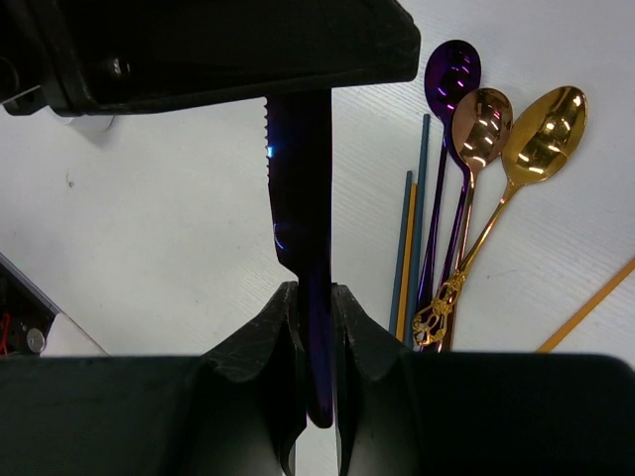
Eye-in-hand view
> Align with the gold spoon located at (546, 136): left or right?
right
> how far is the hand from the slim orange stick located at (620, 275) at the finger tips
roughly 229 mm
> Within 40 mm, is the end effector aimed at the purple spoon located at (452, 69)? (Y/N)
N
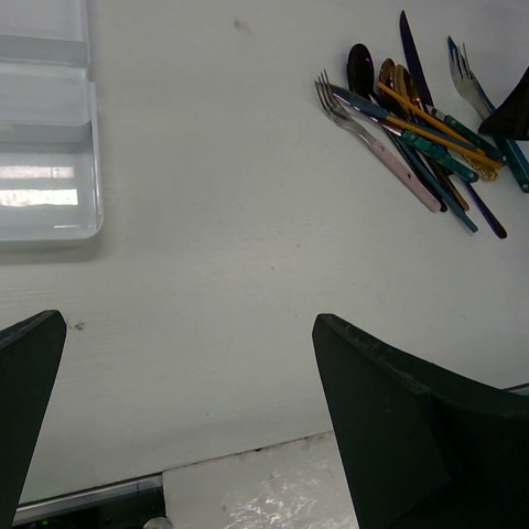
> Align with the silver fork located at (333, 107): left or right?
right
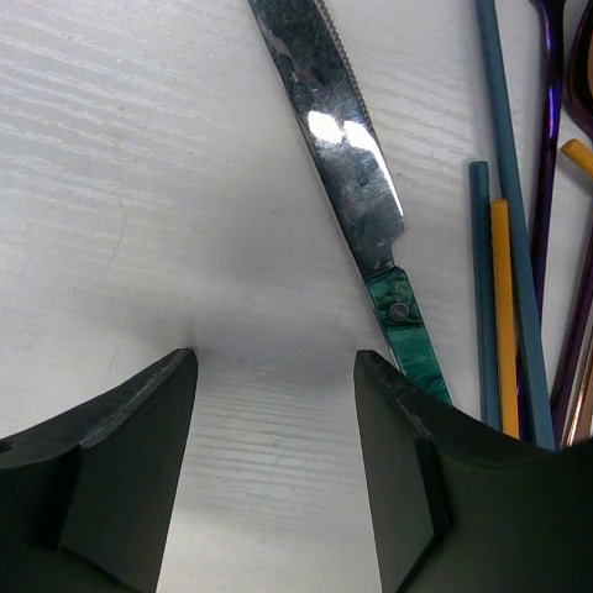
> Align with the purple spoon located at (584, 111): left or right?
right
